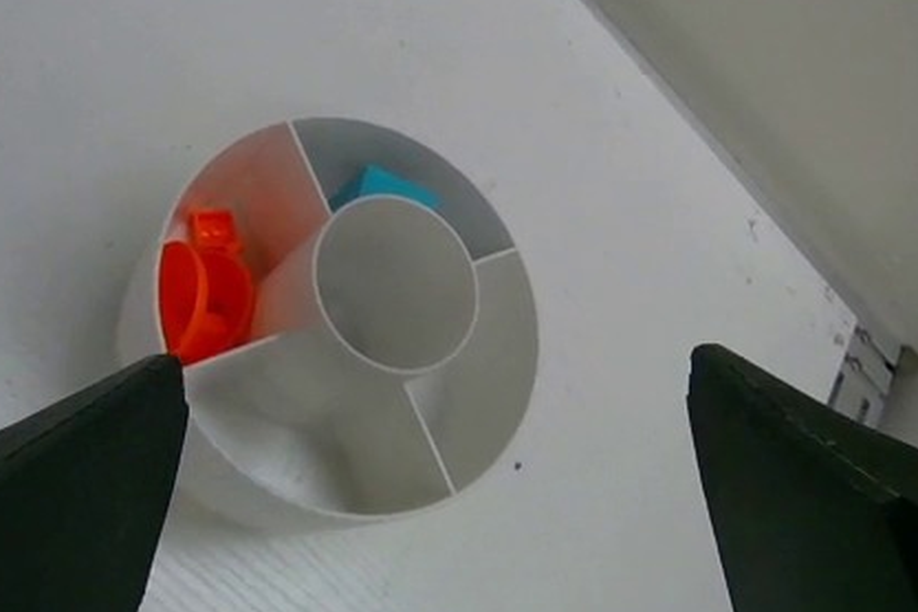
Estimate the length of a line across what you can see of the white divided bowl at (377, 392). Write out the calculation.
True size ~ 14.5 cm
Edges: (238, 141), (419, 510)
Size in pixels = sqrt((419 - 238)**2 + (510 - 141)**2) = 411 px
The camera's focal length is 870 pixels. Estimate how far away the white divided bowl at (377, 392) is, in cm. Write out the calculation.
Depth = focal length * true size / size in pixels = 870 * 14.5 / 411 = 30.7 cm
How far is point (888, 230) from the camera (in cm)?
60.9
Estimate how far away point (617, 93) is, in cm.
56.5
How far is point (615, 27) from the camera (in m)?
0.590
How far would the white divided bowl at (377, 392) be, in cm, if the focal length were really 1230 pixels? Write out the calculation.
Depth = focal length * true size / size in pixels = 1230 * 14.5 / 411 = 43.4 cm
